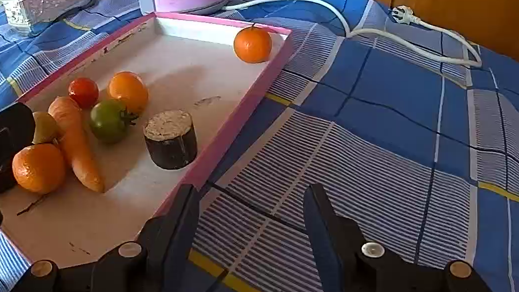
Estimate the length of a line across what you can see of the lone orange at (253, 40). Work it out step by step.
Actual size ≈ 3.8 cm
Endpoints: (248, 63), (257, 26)
Size in the image = √((257 − 248)² + (63 − 26)²) = 38 px
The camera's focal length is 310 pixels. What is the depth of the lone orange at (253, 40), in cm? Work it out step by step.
Depth = focal length × actual size / size in the image = 310 × 3.8 / 38 = 31.0 cm
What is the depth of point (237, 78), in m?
0.291
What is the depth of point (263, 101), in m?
0.269
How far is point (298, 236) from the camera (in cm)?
16.5
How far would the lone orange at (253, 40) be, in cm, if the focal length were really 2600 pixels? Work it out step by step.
Depth = focal length × actual size / size in the image = 2600 × 3.8 / 38 = 260.0 cm
